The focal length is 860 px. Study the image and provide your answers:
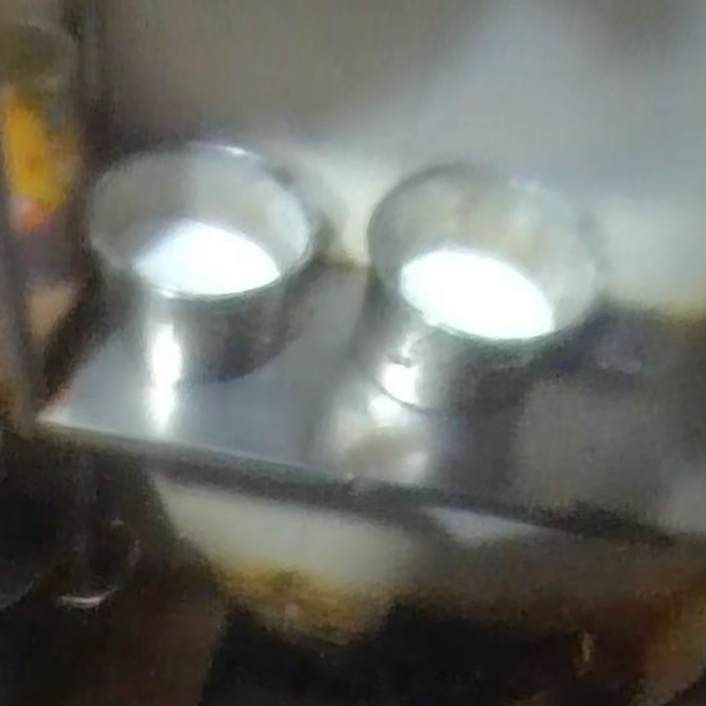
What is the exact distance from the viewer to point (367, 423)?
2.388ft

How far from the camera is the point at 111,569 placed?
846 millimetres

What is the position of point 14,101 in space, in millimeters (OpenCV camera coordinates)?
(-245, -180, 618)

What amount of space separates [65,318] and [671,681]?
0.92m

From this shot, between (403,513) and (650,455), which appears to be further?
(403,513)

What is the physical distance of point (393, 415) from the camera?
0.74 m

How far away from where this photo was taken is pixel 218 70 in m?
0.81

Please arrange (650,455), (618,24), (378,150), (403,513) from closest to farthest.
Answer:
(618,24) < (650,455) < (378,150) < (403,513)

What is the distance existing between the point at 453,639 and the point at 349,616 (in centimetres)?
15.2

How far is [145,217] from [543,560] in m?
0.68

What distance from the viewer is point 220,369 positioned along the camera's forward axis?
728 mm

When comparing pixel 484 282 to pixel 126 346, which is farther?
pixel 484 282

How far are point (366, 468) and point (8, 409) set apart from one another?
29.2 cm

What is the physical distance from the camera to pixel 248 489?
107.1 centimetres

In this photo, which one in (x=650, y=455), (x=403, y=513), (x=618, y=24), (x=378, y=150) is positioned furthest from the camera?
(x=403, y=513)

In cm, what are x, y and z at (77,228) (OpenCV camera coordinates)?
(-21.8, -9.7, 67.2)

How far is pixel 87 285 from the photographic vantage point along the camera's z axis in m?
0.69

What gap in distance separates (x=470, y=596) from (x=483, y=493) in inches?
21.45

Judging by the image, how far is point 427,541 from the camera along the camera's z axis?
111.9 cm

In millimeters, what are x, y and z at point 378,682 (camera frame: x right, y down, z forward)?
(39, 512, 1303)

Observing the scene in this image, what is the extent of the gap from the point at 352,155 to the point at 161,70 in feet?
0.64

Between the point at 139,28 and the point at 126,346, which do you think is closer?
the point at 126,346

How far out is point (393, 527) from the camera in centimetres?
110.3
